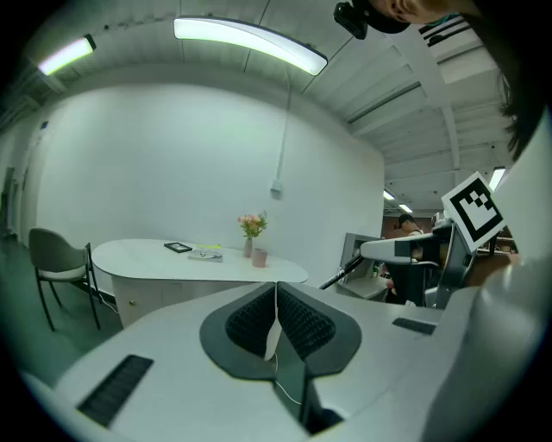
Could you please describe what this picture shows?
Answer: A wide-angle view from a gripper with dark, textured fingers shows a room with a white rounded table holding a vase of pink flowers and a few small items, a chair to the left, and a person and equipment in the background on the right.
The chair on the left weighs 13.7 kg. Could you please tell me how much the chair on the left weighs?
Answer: 13.7 kg
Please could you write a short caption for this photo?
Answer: A gripper's view of a white table with flowers in a bright indoor workspace.
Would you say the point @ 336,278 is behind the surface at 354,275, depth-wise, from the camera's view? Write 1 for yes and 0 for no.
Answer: 0
